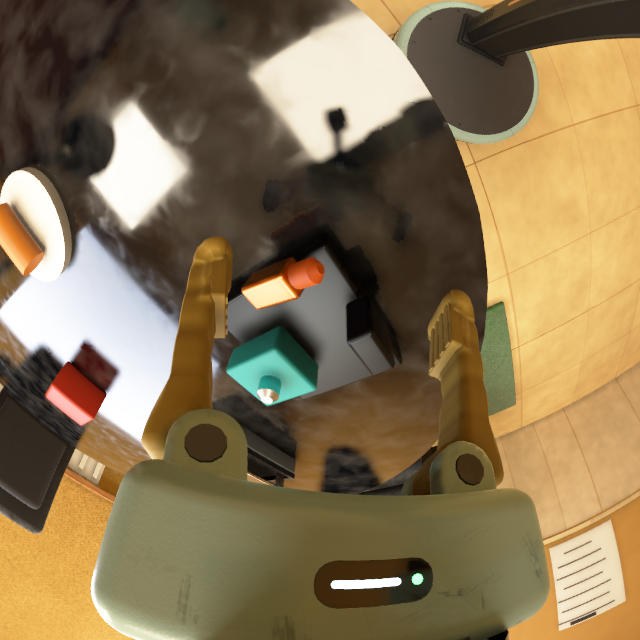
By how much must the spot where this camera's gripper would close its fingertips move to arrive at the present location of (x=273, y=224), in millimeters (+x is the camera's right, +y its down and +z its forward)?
(-39, -46, 42)

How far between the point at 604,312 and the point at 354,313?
1.877 meters

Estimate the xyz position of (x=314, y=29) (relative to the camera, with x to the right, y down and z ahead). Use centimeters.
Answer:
(-0.3, -15.7, 9.8)

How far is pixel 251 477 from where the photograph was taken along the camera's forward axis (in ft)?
1.044

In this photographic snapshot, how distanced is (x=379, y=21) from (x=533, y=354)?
5.574 ft

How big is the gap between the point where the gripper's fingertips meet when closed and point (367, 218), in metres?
0.064

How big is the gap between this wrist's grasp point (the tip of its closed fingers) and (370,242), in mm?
63

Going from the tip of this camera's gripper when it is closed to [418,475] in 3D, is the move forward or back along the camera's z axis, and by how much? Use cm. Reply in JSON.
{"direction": "back", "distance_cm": 6.4}

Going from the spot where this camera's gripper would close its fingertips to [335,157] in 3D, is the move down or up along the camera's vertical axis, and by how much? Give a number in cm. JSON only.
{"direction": "up", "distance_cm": 7.8}

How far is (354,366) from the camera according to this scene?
0.224 m

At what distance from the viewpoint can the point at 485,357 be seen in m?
1.294

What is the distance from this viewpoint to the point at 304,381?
0.199m

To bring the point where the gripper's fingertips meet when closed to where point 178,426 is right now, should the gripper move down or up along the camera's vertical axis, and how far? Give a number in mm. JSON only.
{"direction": "down", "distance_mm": 39}

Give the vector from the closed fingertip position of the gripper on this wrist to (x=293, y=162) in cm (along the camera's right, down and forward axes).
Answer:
(-2.5, -7.7, 1.6)

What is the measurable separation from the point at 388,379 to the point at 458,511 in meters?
0.231

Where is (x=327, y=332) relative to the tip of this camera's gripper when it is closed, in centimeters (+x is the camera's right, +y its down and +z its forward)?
(-0.4, 2.5, 6.9)

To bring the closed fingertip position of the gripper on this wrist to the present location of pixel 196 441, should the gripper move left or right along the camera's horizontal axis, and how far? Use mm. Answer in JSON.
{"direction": "left", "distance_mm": 35}

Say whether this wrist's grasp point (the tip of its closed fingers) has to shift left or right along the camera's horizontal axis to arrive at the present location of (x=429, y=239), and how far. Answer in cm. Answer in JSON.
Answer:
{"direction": "right", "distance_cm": 6.4}

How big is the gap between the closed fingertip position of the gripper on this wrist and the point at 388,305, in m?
0.089

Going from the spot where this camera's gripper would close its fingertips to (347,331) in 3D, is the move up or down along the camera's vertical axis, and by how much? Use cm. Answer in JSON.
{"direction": "down", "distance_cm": 2.3}
